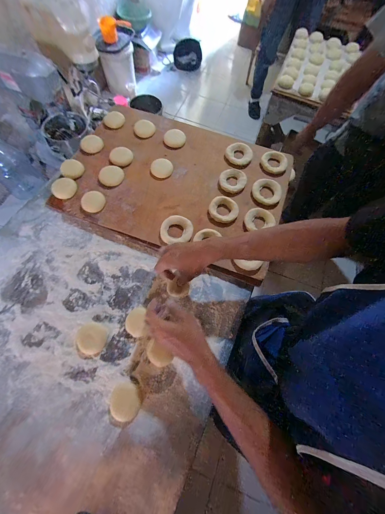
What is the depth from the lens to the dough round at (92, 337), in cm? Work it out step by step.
Edge pixels: (92, 322), (92, 357)
Actual size across the view ≈ 7.3 cm
Apparent size = 357 − 322 = 35 px
Focal length ≈ 210 px
Distance = focal length × actual size / apparent size = 210 × 7.3 / 35 = 43.8 cm
